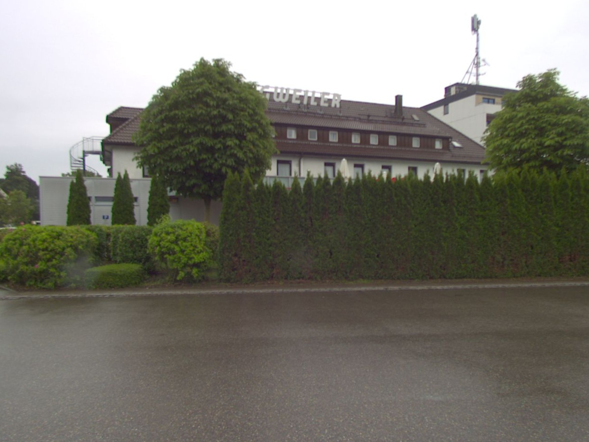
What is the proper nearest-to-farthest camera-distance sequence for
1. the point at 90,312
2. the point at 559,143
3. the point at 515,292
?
the point at 90,312 < the point at 515,292 < the point at 559,143

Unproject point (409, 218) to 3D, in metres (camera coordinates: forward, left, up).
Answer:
(12.93, -3.16, 0.06)

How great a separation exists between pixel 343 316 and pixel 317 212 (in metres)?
2.83

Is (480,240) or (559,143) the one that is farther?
(559,143)

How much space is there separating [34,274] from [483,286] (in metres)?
11.6

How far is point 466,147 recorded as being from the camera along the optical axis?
1702 inches

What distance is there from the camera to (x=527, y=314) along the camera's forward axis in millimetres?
12956

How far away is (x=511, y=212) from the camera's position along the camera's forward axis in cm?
1306

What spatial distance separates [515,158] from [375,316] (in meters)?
7.70

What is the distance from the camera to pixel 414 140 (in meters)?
40.4

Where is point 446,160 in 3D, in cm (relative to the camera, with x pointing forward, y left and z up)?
(4043, -1306, 502)

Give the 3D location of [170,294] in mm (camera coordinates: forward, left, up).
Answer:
(11510, 3048, -1756)

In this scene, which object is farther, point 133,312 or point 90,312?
point 133,312

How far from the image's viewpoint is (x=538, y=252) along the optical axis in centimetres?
1311

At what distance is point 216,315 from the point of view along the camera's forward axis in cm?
1258

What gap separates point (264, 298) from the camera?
12725 millimetres

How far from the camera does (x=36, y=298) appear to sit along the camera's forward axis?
37.8 ft

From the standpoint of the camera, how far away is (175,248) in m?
12.4

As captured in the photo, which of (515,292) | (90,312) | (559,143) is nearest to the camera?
(90,312)

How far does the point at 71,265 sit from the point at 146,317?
2.68 meters

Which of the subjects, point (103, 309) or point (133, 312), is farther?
point (133, 312)

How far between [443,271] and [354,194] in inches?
127

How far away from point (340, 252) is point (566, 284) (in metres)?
5.81
